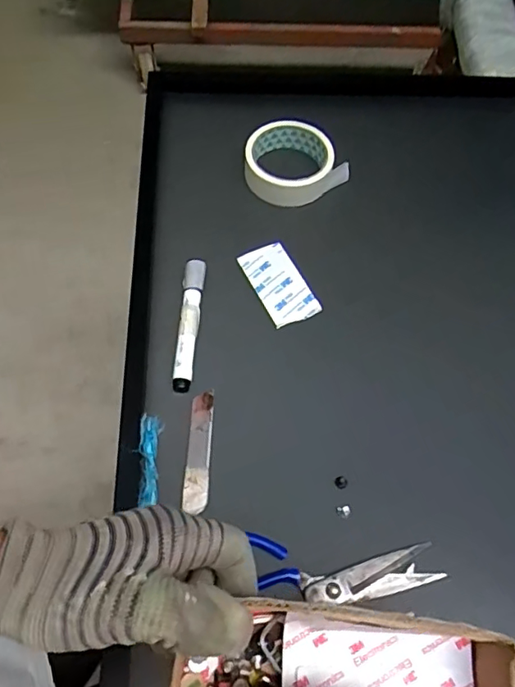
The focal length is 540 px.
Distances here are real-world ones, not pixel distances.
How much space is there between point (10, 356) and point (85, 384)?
0.844 feet

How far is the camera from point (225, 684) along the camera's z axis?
10.27 inches

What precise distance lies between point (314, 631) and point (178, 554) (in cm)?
7.8

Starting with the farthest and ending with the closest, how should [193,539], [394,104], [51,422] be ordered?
[51,422], [394,104], [193,539]

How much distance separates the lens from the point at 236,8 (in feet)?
7.51

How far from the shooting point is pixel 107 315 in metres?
1.58

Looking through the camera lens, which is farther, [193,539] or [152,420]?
[152,420]

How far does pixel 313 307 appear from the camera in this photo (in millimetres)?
519

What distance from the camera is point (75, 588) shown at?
0.723 ft

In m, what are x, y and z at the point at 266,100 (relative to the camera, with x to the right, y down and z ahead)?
(0.012, -0.302, 0.671)

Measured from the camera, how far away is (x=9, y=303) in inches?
65.30

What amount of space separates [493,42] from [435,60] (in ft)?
0.68

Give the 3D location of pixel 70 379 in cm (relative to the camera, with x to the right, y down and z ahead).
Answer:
(-52.2, 10.2, 151.3)

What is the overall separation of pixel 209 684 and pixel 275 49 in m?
2.36

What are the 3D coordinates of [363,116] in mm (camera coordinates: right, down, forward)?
(135, -290, 689)

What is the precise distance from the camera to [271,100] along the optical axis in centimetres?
67.1

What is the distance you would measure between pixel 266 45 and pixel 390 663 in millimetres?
2334

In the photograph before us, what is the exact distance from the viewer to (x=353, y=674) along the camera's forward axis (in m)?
0.26

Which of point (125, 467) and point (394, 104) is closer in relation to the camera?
point (125, 467)

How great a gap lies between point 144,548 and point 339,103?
61.7 centimetres

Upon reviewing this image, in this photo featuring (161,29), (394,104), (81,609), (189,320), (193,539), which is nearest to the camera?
(81,609)

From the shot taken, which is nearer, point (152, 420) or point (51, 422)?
point (152, 420)

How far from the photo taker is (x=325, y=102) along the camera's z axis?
27.11 inches
